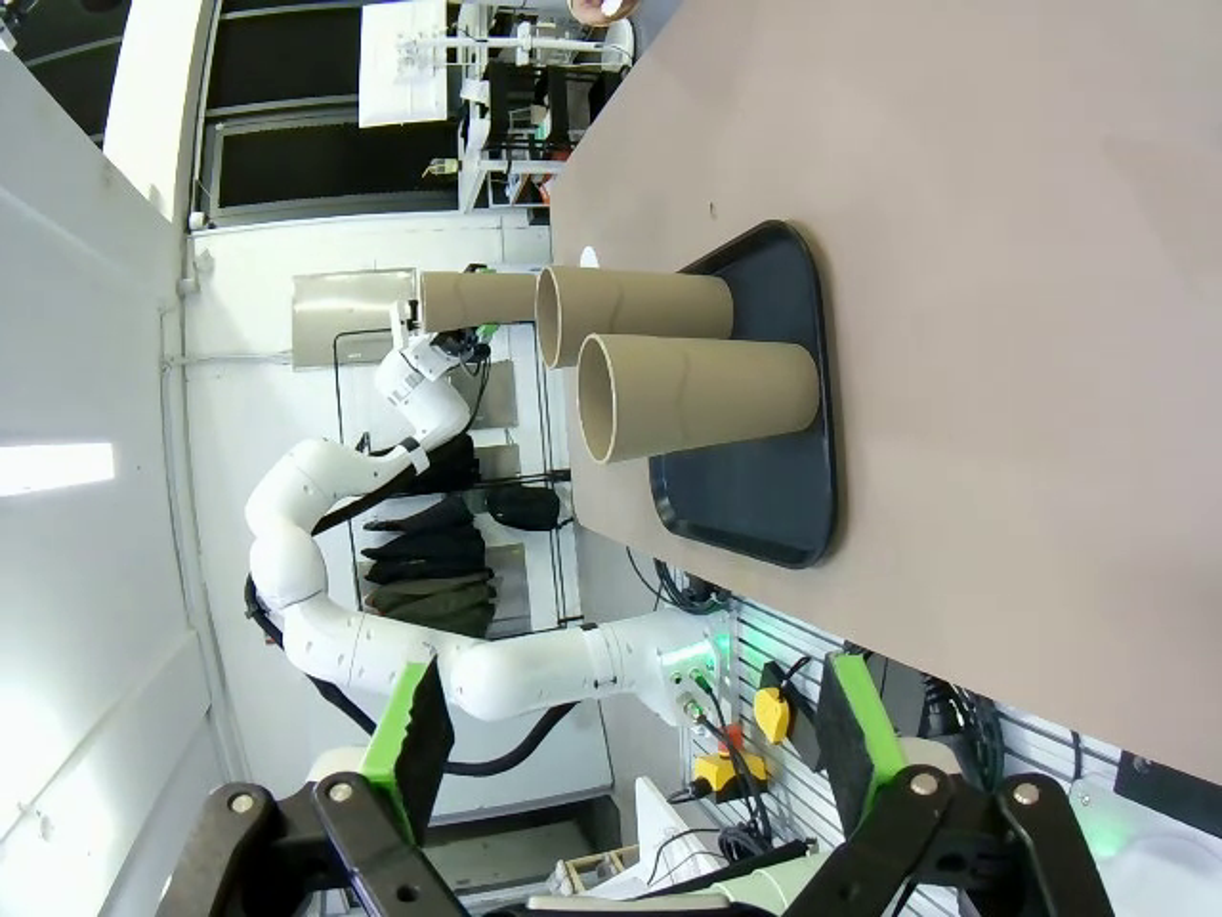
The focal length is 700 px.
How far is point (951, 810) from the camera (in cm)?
9.1
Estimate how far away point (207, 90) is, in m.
3.386
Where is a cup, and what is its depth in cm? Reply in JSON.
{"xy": [655, 396], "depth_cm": 42.8}
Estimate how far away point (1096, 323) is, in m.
0.258
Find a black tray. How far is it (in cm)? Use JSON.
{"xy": [757, 497], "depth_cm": 58.5}
